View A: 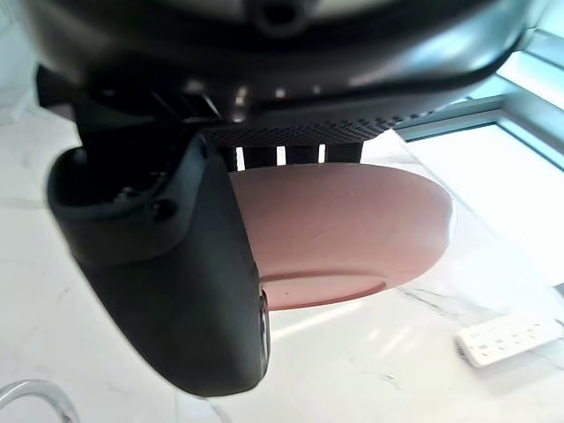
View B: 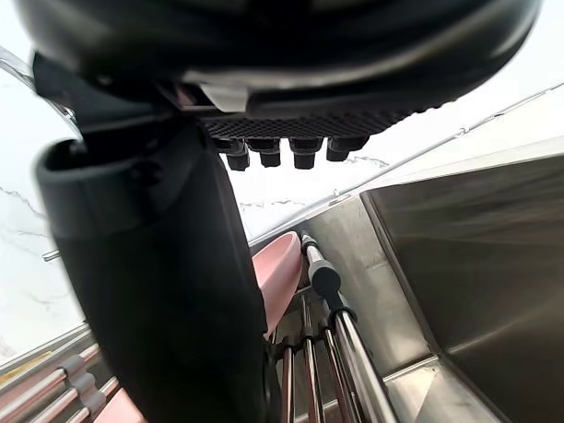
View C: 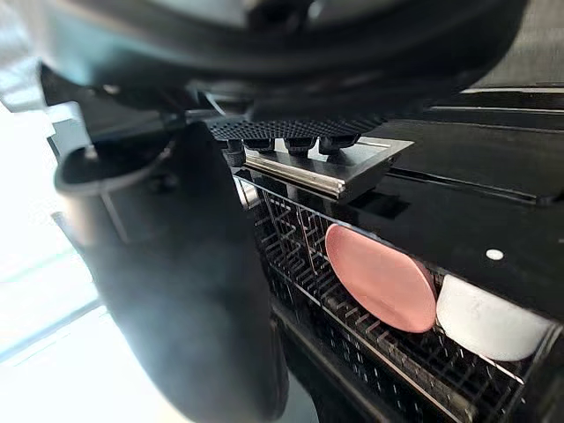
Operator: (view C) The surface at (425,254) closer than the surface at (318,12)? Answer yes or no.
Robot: No.
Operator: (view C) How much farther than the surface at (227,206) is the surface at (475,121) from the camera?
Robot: That's about 13.6 centimeters.
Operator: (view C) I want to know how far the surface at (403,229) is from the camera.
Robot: It's about 10.2 centimeters away.
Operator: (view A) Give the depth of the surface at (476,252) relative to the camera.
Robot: It's 67.2 centimeters away.
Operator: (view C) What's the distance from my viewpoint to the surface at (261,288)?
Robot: Roughly 6.9 centimeters.
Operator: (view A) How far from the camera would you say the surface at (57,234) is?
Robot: I'd say 75.5 centimeters.
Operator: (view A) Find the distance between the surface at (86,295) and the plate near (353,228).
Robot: Around 76.7 centimeters.
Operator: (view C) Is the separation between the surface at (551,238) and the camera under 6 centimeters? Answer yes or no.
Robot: No.
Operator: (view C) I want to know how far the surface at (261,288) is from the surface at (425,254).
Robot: I get 5.9 centimeters.
